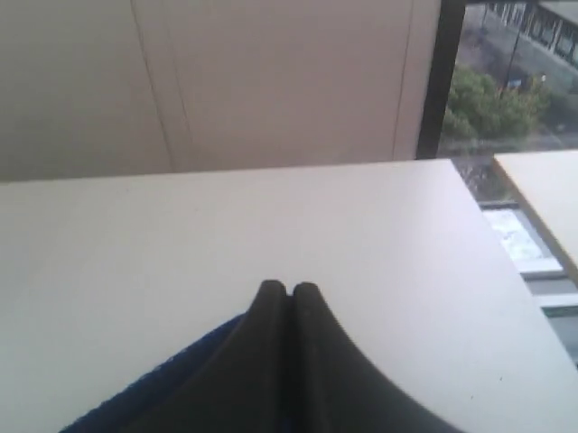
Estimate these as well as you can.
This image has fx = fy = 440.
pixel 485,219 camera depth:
59.5 cm
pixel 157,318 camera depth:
49.5 cm
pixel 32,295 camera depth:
52.9 cm
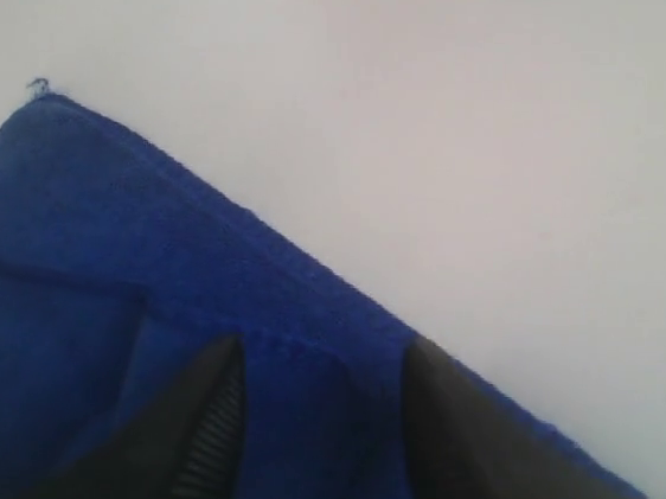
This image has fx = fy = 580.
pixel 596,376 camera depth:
12.7 cm
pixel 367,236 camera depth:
15.6 cm
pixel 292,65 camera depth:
18.6 cm
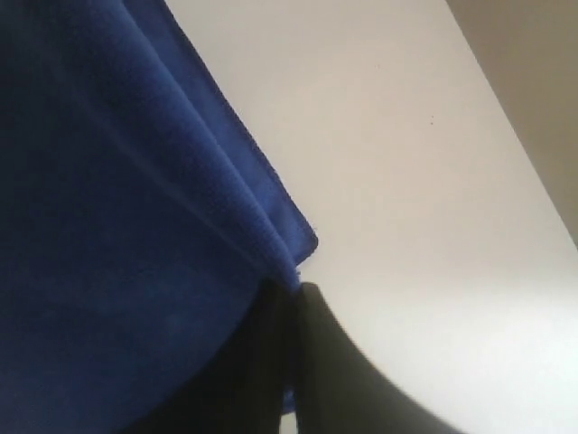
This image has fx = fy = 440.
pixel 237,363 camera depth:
7.8 cm
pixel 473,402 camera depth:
31.6 cm
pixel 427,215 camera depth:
33.2 cm
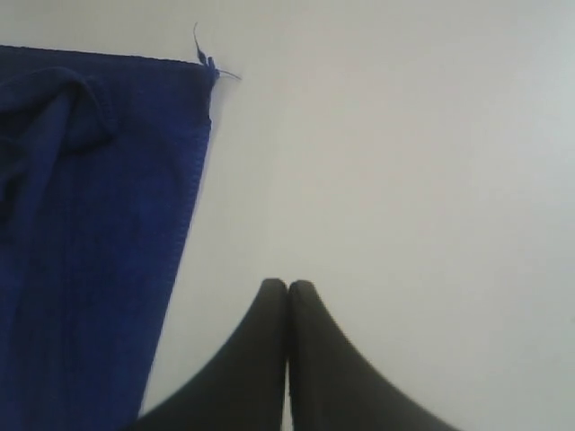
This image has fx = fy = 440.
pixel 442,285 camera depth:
24.5 cm
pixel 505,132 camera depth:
26.4 cm
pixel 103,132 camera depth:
30.7 cm
